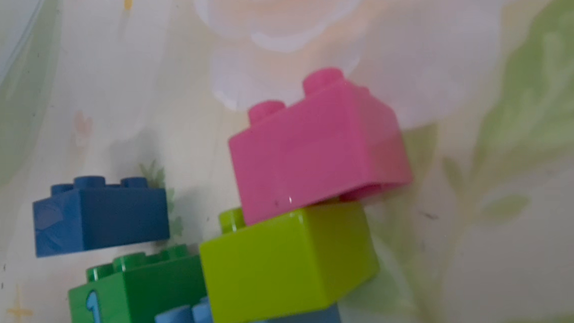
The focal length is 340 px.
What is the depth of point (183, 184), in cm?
13.1
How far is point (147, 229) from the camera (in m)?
0.127
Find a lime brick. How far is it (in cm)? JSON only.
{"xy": [283, 266], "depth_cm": 7.2}
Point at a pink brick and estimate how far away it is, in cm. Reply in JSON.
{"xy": [323, 149], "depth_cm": 6.9}
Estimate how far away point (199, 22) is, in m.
0.127
